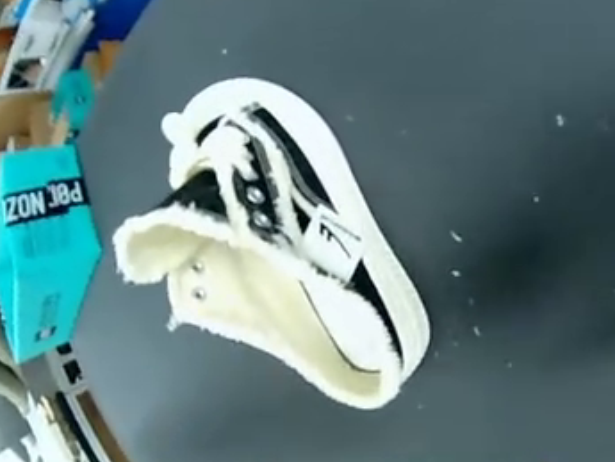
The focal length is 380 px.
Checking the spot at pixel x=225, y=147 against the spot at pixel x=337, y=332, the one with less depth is the spot at pixel x=225, y=147.
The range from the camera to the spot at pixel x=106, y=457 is 105 centimetres.
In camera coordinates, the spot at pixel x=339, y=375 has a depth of 23 centimetres.
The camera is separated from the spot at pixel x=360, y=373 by 23 centimetres.
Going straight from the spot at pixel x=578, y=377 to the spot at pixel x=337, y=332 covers 17 centimetres.
